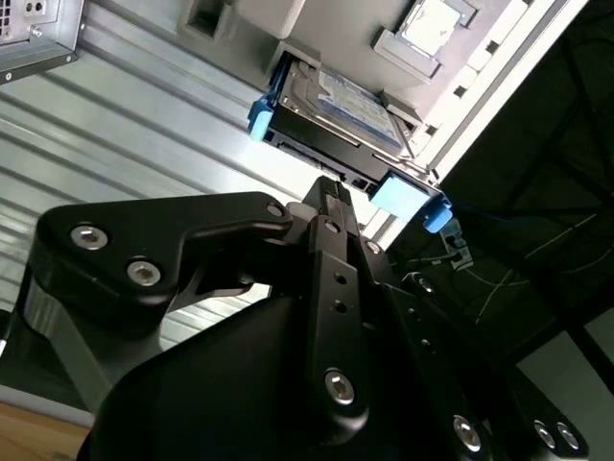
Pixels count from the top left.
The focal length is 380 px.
the point at (18, 333) distance from viewpoint (millimeters):
81
the point at (400, 16) depth (millimeters):
289
distance from the point at (310, 371) to the point at (18, 333) (millimeters):
64
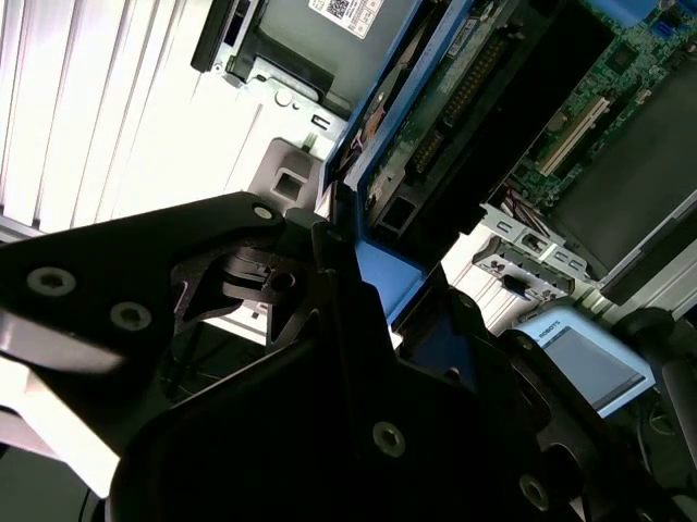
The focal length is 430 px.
the point at (283, 122) distance from viewpoint (millimeters):
440
the point at (671, 33) depth (millimeters):
376
distance from the point at (304, 193) to the point at (525, 199) (millimeters):
237
